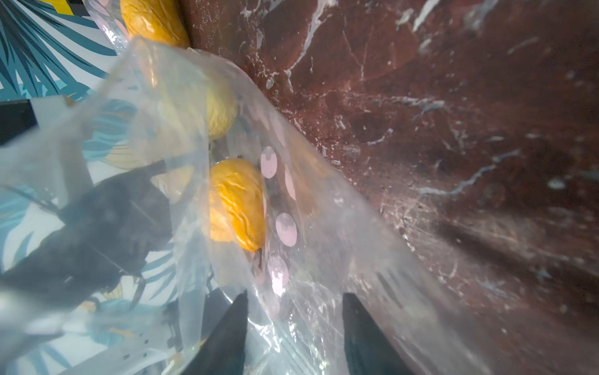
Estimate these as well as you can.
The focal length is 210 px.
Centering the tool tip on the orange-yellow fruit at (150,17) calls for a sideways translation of 18.2 cm left.
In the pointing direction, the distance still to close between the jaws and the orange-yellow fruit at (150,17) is 25.7 cm.
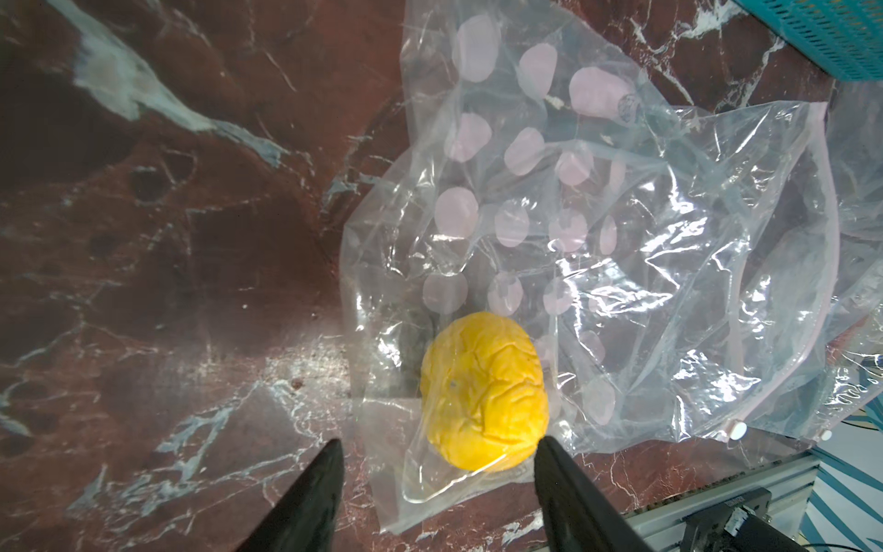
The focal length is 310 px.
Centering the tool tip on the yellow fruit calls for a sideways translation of 1.9 cm right.
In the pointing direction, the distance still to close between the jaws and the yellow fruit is 3.4 cm.
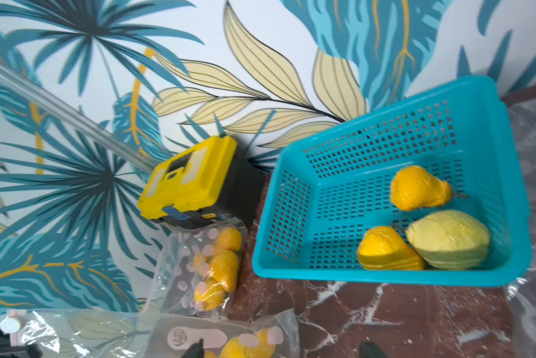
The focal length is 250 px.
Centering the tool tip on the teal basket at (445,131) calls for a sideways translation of 25.3 cm right.
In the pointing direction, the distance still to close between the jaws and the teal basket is 34.1 cm.
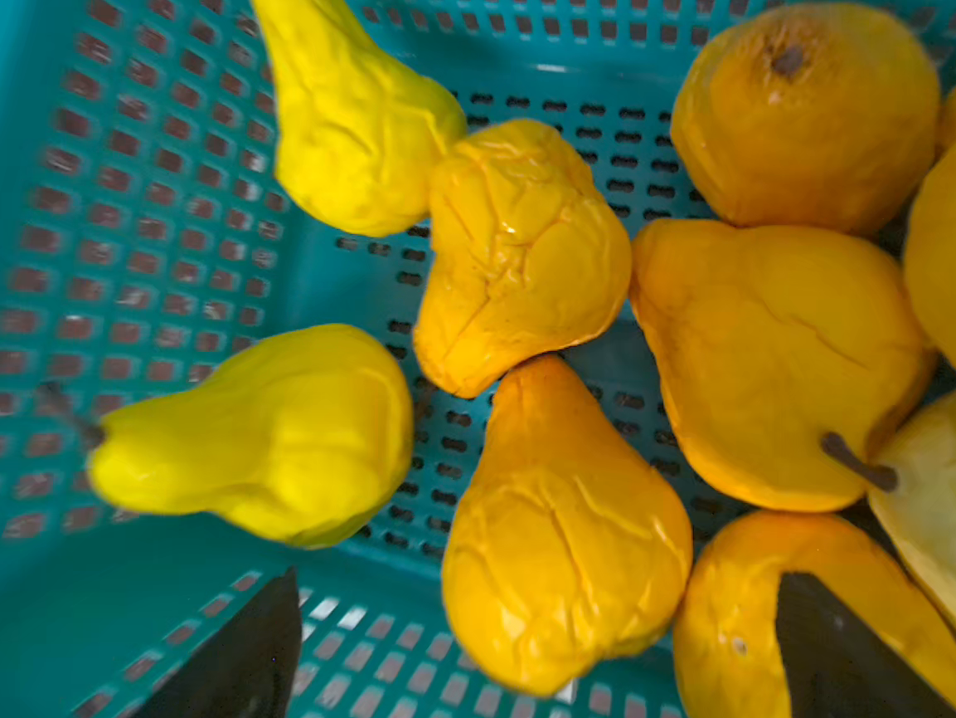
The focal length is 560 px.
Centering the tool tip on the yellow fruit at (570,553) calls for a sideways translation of 0.7 cm right.
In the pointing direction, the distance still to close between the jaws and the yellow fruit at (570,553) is 3.2 cm.
